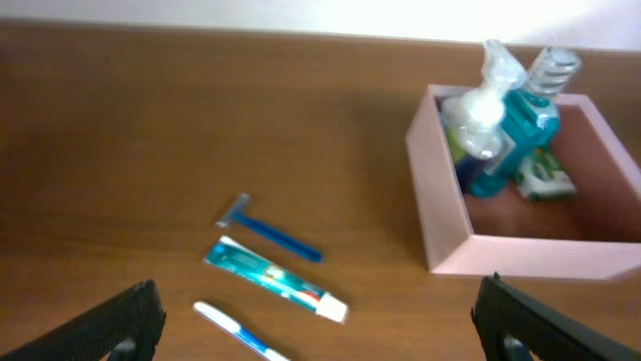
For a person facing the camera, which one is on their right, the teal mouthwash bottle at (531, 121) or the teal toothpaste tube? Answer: The teal toothpaste tube
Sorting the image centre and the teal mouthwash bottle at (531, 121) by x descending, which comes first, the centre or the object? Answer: The object
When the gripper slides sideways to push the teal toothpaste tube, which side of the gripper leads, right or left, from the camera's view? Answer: Left
